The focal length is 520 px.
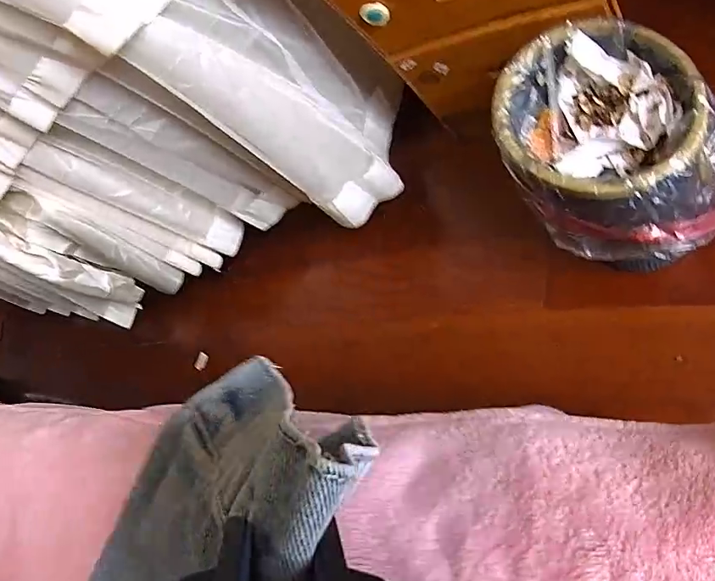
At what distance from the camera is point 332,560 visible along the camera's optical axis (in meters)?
0.093

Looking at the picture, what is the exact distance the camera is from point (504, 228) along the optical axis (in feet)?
2.284

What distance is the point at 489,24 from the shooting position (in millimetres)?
581

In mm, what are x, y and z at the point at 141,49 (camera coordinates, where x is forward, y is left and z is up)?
(538, 240, 301)

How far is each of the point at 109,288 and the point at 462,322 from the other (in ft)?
2.607

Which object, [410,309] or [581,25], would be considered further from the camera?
[410,309]

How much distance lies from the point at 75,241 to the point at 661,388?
1.039 metres

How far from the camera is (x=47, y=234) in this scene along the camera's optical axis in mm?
949

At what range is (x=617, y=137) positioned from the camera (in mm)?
474

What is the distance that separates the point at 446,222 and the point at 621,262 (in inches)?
10.87

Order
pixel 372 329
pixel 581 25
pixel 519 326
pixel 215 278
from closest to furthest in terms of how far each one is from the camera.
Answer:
pixel 581 25
pixel 519 326
pixel 372 329
pixel 215 278

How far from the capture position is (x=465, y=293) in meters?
0.696

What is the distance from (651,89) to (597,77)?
64 millimetres

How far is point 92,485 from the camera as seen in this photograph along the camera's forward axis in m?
0.247

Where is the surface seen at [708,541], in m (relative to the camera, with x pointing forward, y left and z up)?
(0.101, -0.095, -0.057)

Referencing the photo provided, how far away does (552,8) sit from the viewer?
1.726ft

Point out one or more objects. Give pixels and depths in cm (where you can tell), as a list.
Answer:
- sleeve cuff [269,457]
- lined waste bin [617,143]: 47.3 cm
- dark wooden floor [447,313]: 69.9 cm
- pink blanket [617,576]: 10.9 cm

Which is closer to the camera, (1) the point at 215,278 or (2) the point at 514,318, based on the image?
(2) the point at 514,318
